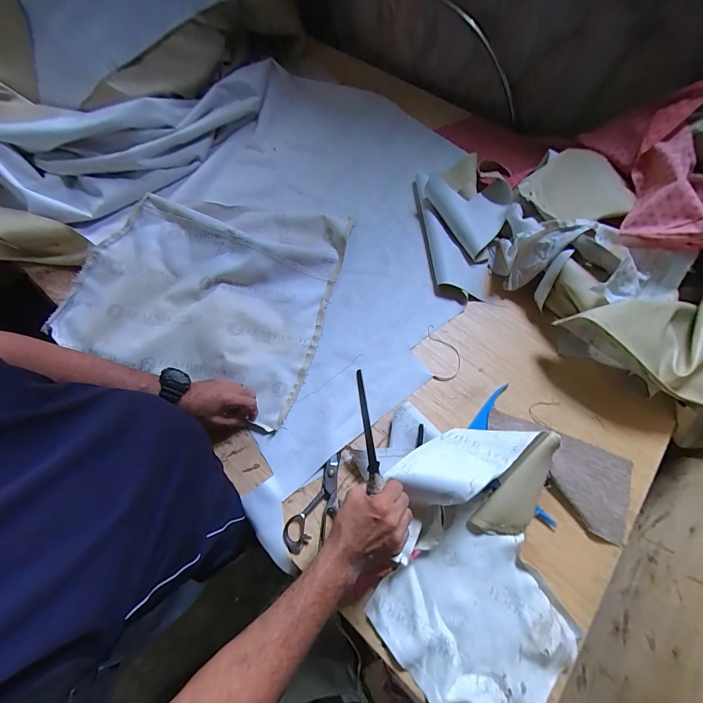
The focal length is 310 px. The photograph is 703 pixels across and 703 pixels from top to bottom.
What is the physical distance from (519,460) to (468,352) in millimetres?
237

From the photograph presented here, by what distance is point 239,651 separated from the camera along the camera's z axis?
0.330m

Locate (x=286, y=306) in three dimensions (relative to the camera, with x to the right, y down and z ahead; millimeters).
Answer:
(-145, -100, 700)

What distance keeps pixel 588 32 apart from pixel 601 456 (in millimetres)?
1063

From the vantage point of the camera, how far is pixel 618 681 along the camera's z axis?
0.513m

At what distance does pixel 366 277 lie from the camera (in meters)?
0.741

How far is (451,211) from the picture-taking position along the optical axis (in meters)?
0.725

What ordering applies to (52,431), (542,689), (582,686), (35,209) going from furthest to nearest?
(35,209) > (582,686) > (542,689) > (52,431)

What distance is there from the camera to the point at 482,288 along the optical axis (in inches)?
28.64

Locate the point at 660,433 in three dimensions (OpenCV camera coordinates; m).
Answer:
(0.589, 0.157, 0.596)

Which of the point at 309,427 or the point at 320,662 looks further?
the point at 320,662

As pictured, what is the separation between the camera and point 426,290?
2.343 feet

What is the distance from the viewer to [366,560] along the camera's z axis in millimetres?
408

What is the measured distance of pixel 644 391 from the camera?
0.607 m

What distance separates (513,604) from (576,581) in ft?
0.365

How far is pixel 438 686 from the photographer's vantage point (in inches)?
17.29

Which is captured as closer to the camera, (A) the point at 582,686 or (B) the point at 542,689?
(B) the point at 542,689

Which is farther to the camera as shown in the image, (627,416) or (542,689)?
(627,416)

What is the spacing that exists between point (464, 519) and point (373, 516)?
0.208m

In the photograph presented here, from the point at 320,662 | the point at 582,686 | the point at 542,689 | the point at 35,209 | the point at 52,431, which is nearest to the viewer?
the point at 52,431

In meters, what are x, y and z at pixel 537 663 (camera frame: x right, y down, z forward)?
(0.271, 0.454, 0.454)

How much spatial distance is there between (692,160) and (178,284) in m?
1.118

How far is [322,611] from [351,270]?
623 mm
